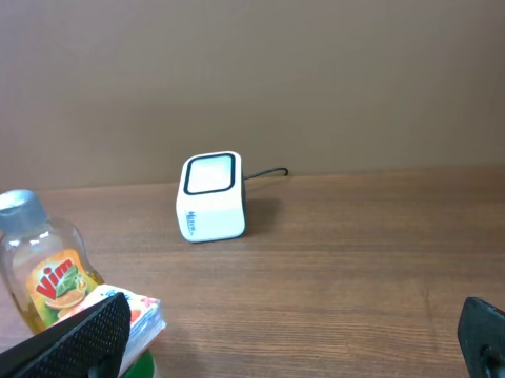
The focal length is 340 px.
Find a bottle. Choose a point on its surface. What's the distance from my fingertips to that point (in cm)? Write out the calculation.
Where the fingertips would meet: pixel (293, 313), depth ≈ 9.5 cm
Bottle: pixel (51, 277), depth ≈ 27.7 cm
Forward = object depth − fingertip depth = 27.7 − 9.5 = 18.2 cm
Right of the fingertips ≈ -19.9 cm
Down from the fingertips ≈ 3.9 cm
Total distance = √(forward² + right² + down²) = √(18.2² + (-19.9)² + 3.9²) = 27.2 cm
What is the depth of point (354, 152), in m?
0.610
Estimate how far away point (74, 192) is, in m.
0.687
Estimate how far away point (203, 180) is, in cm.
48.2
